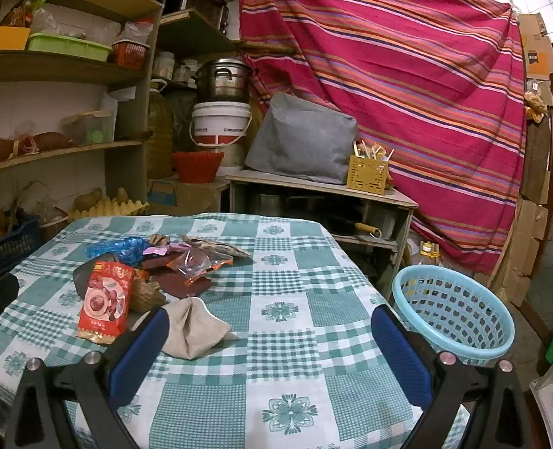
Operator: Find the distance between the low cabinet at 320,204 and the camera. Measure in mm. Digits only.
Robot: 1203
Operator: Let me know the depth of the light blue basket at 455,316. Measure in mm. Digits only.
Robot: 388
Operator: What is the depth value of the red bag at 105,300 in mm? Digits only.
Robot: 231
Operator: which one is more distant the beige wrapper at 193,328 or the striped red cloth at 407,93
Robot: striped red cloth
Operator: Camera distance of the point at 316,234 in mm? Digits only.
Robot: 591
